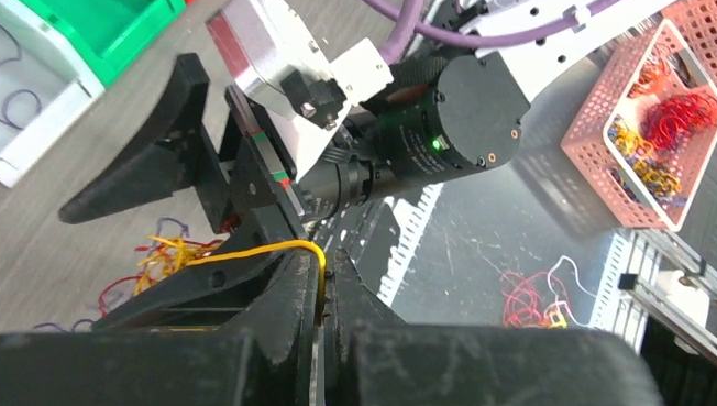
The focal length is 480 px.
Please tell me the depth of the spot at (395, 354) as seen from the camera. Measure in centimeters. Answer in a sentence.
The z-distance from the camera to the spot at (395, 354) is 3.4 centimetres.

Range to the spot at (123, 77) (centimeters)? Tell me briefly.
The depth of the spot at (123, 77) is 46.1 centimetres.

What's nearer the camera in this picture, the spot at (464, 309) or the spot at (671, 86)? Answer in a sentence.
Measured from the camera, the closer of the spot at (464, 309) and the spot at (671, 86) is the spot at (464, 309).

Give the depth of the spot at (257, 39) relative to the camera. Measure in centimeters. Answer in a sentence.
The spot at (257, 39) appears at a camera distance of 16.9 centimetres.

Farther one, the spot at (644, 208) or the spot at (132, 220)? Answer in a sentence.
Between the spot at (132, 220) and the spot at (644, 208), the one that lies farther from the camera is the spot at (644, 208).

